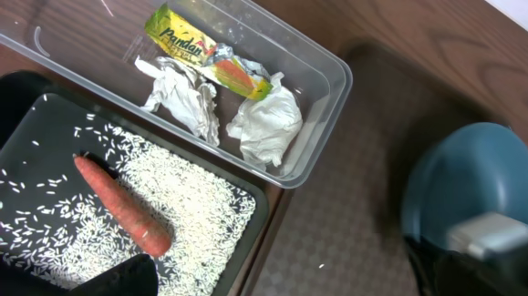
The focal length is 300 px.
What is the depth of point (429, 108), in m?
0.415
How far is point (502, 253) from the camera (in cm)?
17.4
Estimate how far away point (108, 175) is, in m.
0.298
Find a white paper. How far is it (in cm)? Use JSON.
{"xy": [183, 91], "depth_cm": 29.4}
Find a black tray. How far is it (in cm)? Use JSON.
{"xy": [27, 291], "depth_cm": 27.6}
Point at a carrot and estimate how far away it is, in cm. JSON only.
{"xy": [144, 229], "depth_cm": 29.2}
